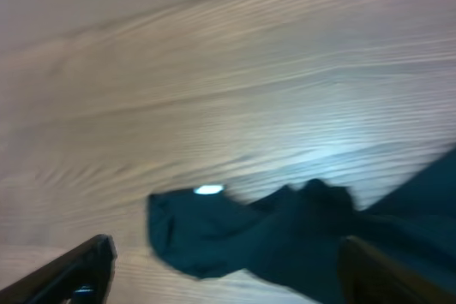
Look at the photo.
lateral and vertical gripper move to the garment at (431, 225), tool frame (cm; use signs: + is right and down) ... (19.5, 10.4)
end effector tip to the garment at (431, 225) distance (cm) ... 26.0
